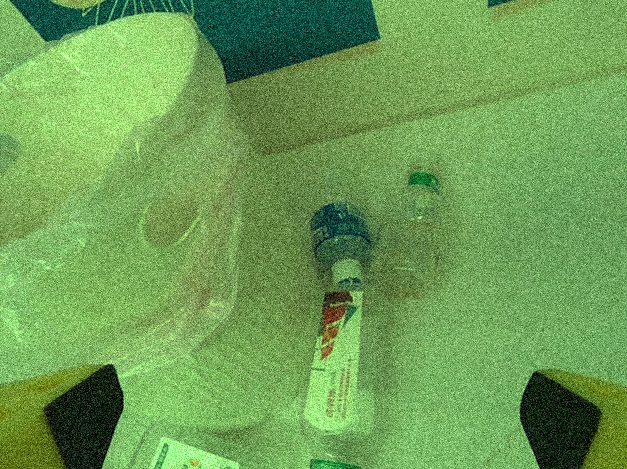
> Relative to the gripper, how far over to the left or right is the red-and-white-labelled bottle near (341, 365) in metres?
right by 0.019 m
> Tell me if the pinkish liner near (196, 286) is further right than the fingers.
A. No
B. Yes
A
